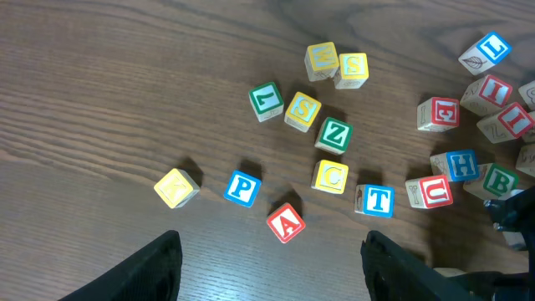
**Question:** So how far is the green cube @ (333, 139) from the yellow cube @ (303, 109)?
**Answer:** about 4 cm

**Question:** How much is the width of the yellow block @ (354, 61)?
**Answer:** about 3 cm

**Question:** distance from camera to the yellow cube @ (303, 109)?
**Answer:** about 29 cm

